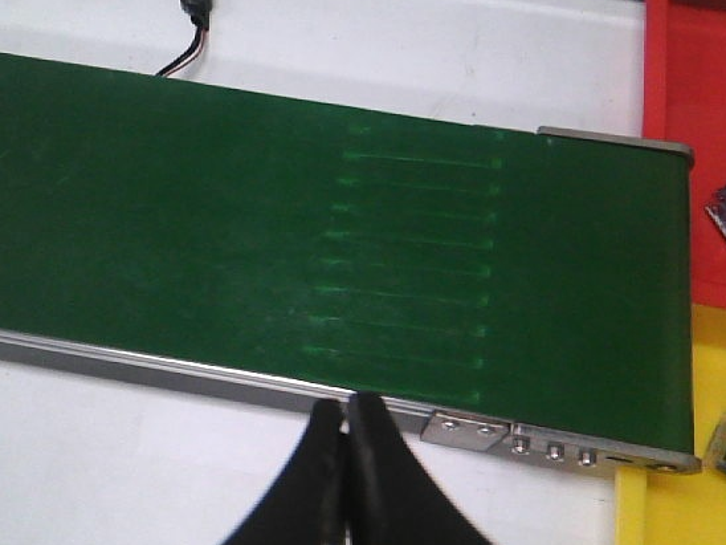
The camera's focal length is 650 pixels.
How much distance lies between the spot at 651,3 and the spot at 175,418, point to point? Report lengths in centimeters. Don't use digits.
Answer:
thirty-nine centimetres
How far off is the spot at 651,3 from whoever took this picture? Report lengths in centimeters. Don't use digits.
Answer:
forty-three centimetres
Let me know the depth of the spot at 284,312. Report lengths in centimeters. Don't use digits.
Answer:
thirty centimetres
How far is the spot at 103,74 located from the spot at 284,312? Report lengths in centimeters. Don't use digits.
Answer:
seventeen centimetres
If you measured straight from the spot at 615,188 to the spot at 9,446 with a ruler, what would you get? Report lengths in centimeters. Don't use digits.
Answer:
thirty-four centimetres
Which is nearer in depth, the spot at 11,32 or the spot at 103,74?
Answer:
the spot at 103,74
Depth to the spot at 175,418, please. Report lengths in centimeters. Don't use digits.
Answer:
thirty-five centimetres
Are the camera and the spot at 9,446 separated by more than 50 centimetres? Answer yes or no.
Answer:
no
